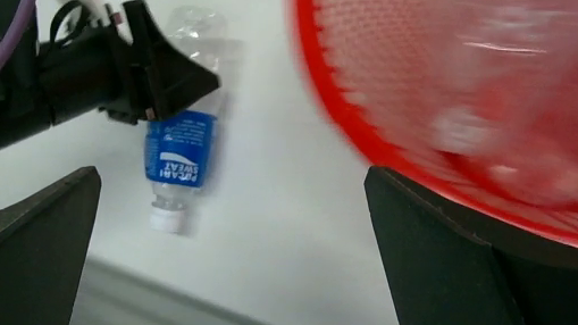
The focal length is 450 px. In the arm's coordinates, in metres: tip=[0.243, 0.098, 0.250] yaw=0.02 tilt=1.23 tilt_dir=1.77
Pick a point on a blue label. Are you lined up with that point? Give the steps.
Blue label: pixel (179, 140)
Where the gripper would land if it went straight down: (382, 227)
Gap right in the image ~ -0.164 m
Gap up in the image ~ 0.083 m
Image right, in the arm's axes = (cos(yaw), sin(yaw)) = (cos(0.02), sin(0.02)) = (1.000, 0.020)
Image up, in the arm's axes = (-sin(yaw), cos(yaw)) = (-0.020, 1.000)
Move = gap right * image right + gap up * image up = -0.164 * (1.000, 0.020) + 0.083 * (-0.020, 1.000) = (-0.166, 0.080) m
Target = tip + move = (0.243, 0.098) + (-0.166, 0.080) = (0.077, 0.178) m
Length of the move = sqrt((-0.166)**2 + 0.080**2) = 0.184 m
Lined up (within 0.02 m)? 0.184 >= 0.02, so no
